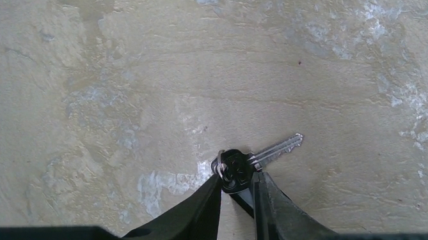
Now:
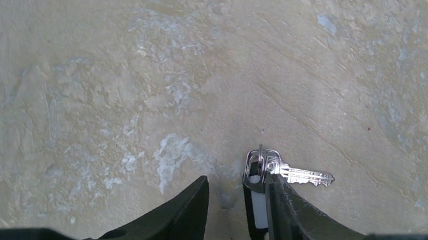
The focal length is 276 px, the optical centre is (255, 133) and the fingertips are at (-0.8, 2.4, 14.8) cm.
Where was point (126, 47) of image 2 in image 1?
[74, 131]
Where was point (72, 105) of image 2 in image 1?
[66, 197]
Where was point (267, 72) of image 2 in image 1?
[181, 76]
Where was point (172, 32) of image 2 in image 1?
[96, 97]
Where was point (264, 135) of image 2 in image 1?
[209, 131]
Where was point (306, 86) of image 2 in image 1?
[219, 65]
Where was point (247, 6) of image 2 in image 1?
[135, 34]
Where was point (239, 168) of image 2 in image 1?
[206, 172]
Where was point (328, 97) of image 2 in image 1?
[244, 60]
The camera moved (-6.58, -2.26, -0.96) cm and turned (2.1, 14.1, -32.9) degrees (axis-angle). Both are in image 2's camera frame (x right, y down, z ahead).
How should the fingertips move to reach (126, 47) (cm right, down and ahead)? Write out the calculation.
Match in image 1: (74, 131)
Lens distortion: small
Corrected for the turn = (74, 131) rotated by (-2.1, -14.1, 32.9) degrees = (-2, 1)
Shift in x = -2 - 126 = -128 px
Pixels from centre = -2 - 255 = -257 px
Depth = (focal length * move right - pixels from centre * move ahead) / shift = (276 * (-6.58) - (-257) * (-0.96)) / (-128) = (-1816.08 - 246.72) / (-128) = -2062.8 / (-128) = 16.1 cm
Right of the camera = (x - centre x) * depth / focal length = (126 - 255) * 16.1 / 276 = -7.5 cm
Down from the camera = (y - centre y) * depth / focal length = (47 - 133) * 16.1 / 276 = -5.0 cm
From the fingertips = (right, down, depth) - fingertips = (-7.5, -5.0, 16.1) - (-0.8, 2.4, 14.8) = (-6.7, -7.4, 1.3) cm
Is that point where the fingertips would close? no
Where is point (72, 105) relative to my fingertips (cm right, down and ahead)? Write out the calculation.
Match in image 1: (66, 197)
Lens distortion: small
Corrected for the turn = (66, 197) rotated by (-2.1, -14.1, 32.9) degrees = (-64, 60)
Shift in x = -64 - 72 = -136 px
Pixels from centre = -64 - 255 = -319 px
Depth = (focal length * move right - pixels from centre * move ahead) / shift = (276 * (-6.58) - (-319) * (-0.96)) / (-136) = (-1816.08 - 306.24) / (-136) = -2122.32 / (-136) = 15.6 cm
Right of the camera ≈ -10.5 cm
Down from the camera ≈ -1.6 cm
From the fingertips = (right, down, depth) - fingertips = (-10.5, -1.6, 15.6) - (-0.8, 2.4, 14.8) = (-9.7, -4.0, 0.8) cm
Is that point where the fingertips would close? no
